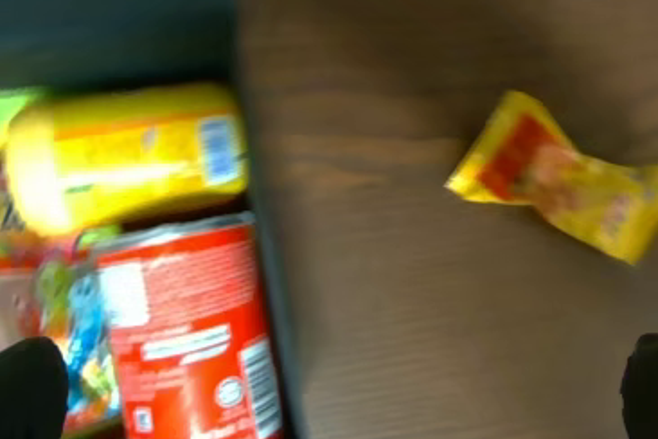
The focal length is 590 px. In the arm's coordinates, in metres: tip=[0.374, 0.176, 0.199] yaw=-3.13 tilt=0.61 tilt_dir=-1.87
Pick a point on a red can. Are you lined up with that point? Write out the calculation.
Red can: at (180, 285)
Spot straight below the gripper: (260, 304)
Error right in the picture ≈ -0.033 m
Error up in the picture ≈ 0.009 m
Picture right, in the arm's axes = (cos(yaw), sin(yaw)) = (cos(-3.13), sin(-3.13)) = (-1.000, -0.012)
Picture up, in the arm's axes = (-sin(yaw), cos(yaw)) = (0.012, -1.000)
Move = error right * picture right + error up * picture up = -0.033 * (-1.000, -0.012) + 0.009 * (0.012, -1.000) = (0.033, -0.009) m
Goal = tip + move = (0.374, 0.176) + (0.033, -0.009) = (0.407, 0.167) m
Length of the move = sqrt(0.033^2 + (-0.009)^2) = 0.034 m
Lined up (within 0.02 m)? 0.034 >= 0.02, so no
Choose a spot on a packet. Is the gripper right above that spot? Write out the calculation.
Packet: at (606, 200)
Spot straight below the gripper: (260, 304)
Error right in the picture ≈ 0.182 m
Error up in the picture ≈ 0.050 m
Picture right, in the arm's axes = (cos(yaw), sin(yaw)) = (cos(-3.13), sin(-3.13)) = (-1.000, -0.012)
Picture up, in the arm's axes = (-sin(yaw), cos(yaw)) = (0.012, -1.000)
Move = error right * picture right + error up * picture up = 0.182 * (-1.000, -0.012) + 0.050 * (0.012, -1.000) = (-0.181, -0.052) m
Goal = tip + move = (0.374, 0.176) + (-0.181, -0.052) = (0.193, 0.124) m
Length of the move = sqrt((-0.181)^2 + (-0.052)^2) = 0.188 m
Lined up (within 0.02 m)? 0.188 >= 0.02, so no
